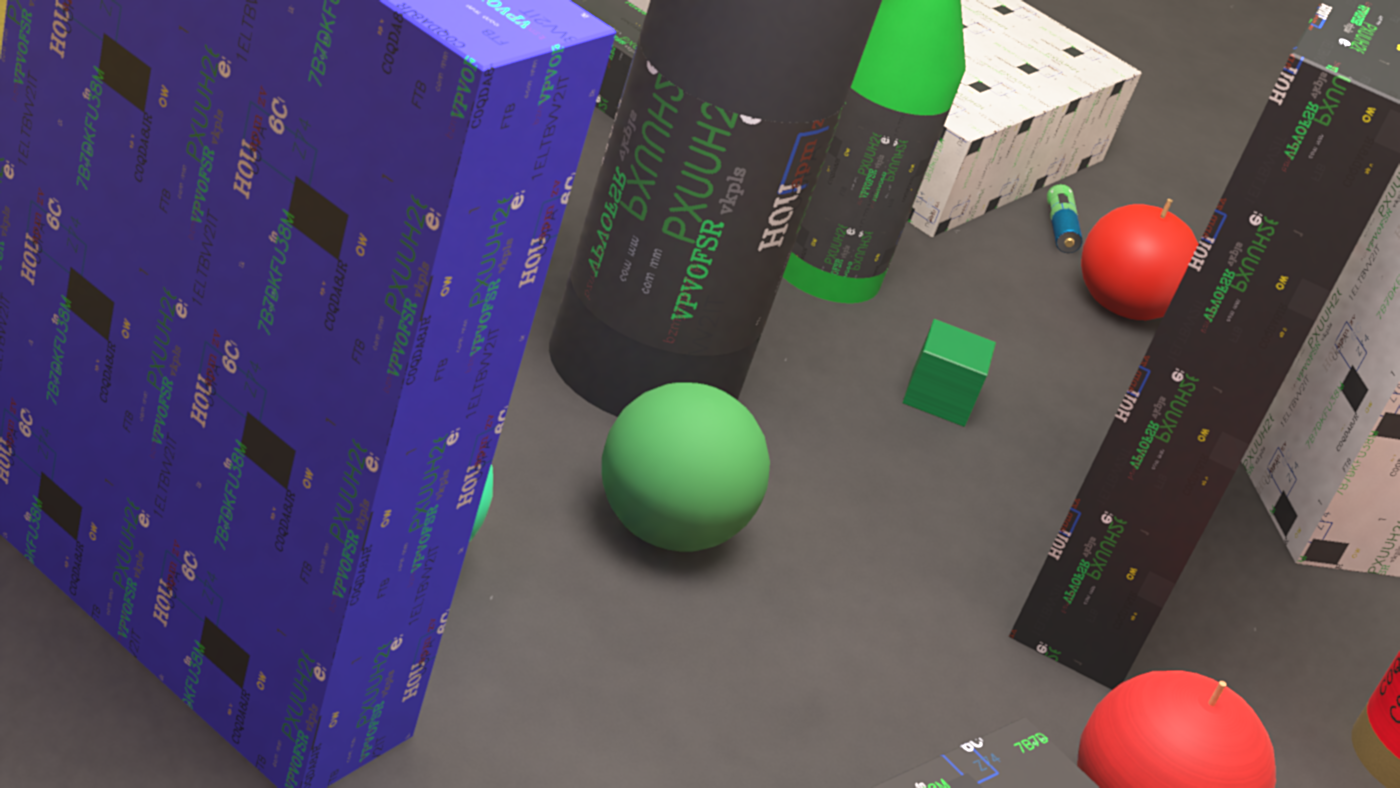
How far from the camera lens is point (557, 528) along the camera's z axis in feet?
2.880

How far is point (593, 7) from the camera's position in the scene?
46.21 inches

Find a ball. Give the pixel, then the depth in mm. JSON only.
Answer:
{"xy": [685, 467], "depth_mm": 844}

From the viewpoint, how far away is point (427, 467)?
2.183 feet

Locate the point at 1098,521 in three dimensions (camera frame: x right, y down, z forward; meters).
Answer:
(0.155, 0.050, 0.861)

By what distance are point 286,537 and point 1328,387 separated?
1.706 ft

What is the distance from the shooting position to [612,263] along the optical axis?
91.8 centimetres

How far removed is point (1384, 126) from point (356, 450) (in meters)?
0.363

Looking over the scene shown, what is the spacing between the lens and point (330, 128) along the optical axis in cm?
61.3

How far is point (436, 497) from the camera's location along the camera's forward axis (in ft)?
2.232

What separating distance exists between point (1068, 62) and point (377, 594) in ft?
2.219

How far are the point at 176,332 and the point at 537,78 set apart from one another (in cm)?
16.5

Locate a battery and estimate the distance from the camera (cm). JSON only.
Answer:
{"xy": [1064, 219], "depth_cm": 118.6}

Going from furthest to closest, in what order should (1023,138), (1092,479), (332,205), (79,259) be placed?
(1023,138)
(1092,479)
(79,259)
(332,205)

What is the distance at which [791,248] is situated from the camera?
3.059 ft

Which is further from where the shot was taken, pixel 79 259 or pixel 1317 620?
pixel 1317 620

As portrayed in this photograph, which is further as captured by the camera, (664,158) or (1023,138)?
(1023,138)

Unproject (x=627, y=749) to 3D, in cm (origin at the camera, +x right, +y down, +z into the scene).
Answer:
(-2.6, 12.7, 78.9)

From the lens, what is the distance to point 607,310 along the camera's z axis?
0.928 meters
